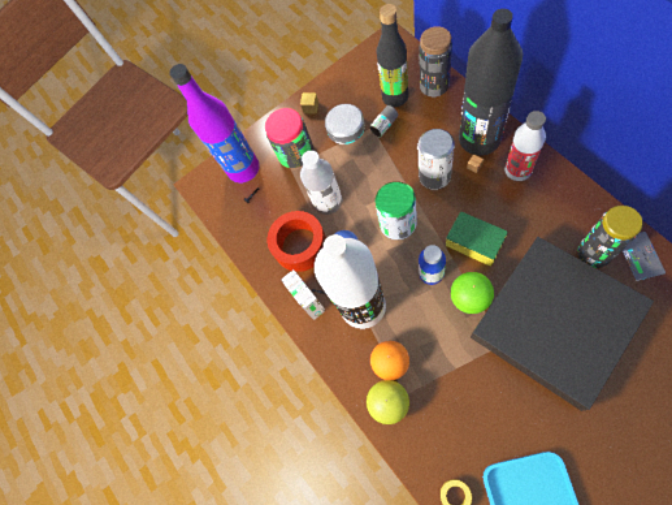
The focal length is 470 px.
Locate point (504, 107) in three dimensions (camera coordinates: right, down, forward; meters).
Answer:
(0.306, -0.262, 0.854)

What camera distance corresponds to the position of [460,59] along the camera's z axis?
3.844 feet

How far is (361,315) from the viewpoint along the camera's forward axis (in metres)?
0.805

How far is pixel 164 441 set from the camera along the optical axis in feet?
5.920

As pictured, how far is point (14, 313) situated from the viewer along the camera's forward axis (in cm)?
212.7

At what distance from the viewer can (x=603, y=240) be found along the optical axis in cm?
76.2

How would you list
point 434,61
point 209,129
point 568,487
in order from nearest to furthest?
point 568,487, point 209,129, point 434,61

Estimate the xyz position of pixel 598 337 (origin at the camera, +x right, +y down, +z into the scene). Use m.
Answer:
(0.439, 0.142, 0.772)

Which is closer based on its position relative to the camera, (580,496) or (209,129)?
(580,496)

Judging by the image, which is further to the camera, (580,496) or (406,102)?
(406,102)

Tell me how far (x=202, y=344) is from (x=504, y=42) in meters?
1.589

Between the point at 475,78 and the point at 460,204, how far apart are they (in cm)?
25.0

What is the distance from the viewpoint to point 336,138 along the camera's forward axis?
3.402 feet

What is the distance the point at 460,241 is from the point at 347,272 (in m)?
0.317

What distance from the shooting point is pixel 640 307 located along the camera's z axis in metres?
0.777

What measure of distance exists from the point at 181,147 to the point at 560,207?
6.109ft

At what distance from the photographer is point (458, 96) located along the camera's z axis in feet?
3.434
